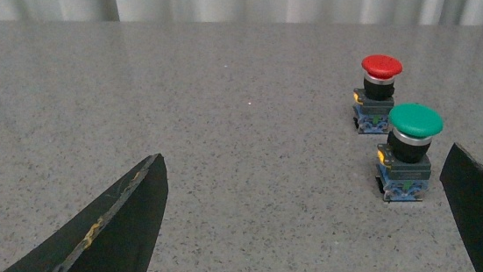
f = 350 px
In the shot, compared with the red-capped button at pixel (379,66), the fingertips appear lower.
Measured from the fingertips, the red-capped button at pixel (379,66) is 10.2 inches away.
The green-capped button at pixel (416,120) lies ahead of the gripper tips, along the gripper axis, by 5.3 inches.
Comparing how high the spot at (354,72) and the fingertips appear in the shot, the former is higher.
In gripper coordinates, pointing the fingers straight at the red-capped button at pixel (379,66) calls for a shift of 3.9 inches right and 3.2 inches down.
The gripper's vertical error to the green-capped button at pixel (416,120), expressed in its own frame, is 3.2 inches down.
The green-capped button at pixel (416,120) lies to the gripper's right.
